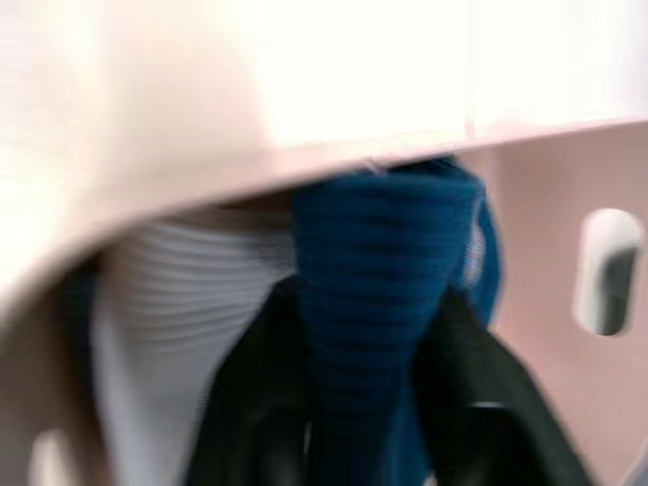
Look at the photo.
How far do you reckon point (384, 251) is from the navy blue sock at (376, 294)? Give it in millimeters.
7 millimetres
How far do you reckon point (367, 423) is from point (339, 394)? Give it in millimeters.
8 millimetres
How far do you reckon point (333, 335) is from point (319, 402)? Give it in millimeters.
12 millimetres
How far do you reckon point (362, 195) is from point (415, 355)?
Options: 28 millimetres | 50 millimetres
28 millimetres
